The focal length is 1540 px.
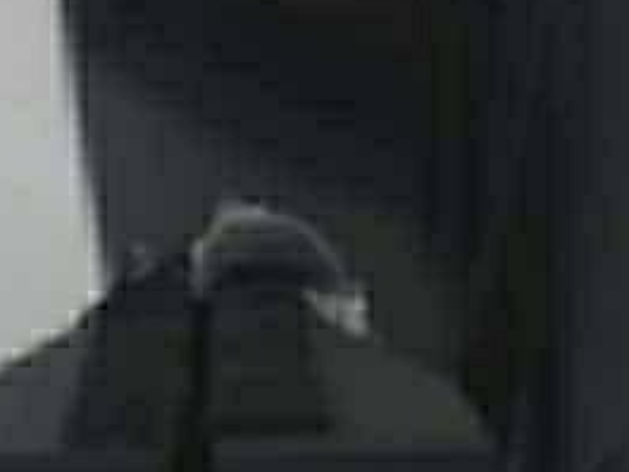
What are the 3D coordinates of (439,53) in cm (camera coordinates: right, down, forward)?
(4.0, -5.8, 48.7)

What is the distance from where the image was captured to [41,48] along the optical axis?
924 mm

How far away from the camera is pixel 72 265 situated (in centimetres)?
106.1

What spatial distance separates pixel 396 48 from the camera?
49.0 centimetres

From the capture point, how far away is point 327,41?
20.12 inches

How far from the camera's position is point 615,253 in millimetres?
605

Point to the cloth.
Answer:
(265, 251)

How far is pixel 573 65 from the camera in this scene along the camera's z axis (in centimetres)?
52.9

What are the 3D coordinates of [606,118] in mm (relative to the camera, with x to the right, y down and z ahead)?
(106, -43, 560)

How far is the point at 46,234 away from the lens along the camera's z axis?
1097 mm

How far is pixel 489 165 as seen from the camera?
1.653 ft

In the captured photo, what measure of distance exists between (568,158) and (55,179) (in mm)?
513
